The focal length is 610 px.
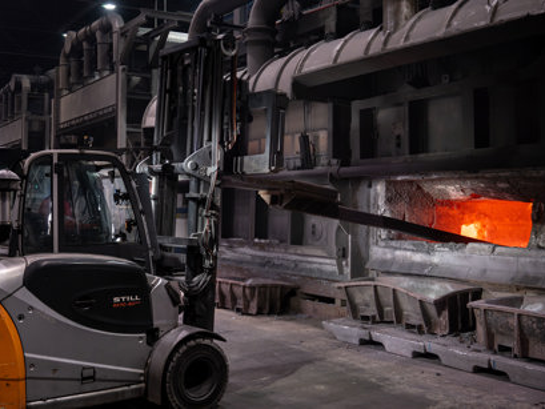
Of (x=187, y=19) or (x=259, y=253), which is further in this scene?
(x=187, y=19)

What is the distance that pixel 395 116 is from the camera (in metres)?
9.13

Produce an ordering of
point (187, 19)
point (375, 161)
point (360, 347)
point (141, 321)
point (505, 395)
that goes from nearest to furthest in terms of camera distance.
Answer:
point (141, 321)
point (505, 395)
point (360, 347)
point (375, 161)
point (187, 19)

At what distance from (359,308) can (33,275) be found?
4853mm

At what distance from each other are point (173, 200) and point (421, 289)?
12.7ft

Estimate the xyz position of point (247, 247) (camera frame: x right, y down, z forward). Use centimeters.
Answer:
(-49, 82, 1160)

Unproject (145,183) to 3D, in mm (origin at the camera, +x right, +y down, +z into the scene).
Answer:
(-1139, -192, 5375)

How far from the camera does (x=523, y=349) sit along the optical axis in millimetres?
6172

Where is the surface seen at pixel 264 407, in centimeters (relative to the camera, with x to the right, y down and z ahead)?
(-7, 176, 526)

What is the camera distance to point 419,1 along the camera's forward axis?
330 inches

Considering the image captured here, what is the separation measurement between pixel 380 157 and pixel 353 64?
64.0 inches

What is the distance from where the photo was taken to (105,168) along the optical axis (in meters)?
5.18

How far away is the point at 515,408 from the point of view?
5.37 m

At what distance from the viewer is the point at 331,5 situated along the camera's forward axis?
10226 mm

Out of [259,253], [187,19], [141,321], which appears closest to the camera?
[141,321]

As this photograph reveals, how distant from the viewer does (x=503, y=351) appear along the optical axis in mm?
6548

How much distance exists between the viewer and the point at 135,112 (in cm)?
1585

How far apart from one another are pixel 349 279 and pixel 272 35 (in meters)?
4.58

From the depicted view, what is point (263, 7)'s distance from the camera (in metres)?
10.6

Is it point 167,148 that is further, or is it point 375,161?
point 375,161

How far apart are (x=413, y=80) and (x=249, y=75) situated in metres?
3.11

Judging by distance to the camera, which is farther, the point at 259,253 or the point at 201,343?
the point at 259,253

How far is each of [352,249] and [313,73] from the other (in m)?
2.71
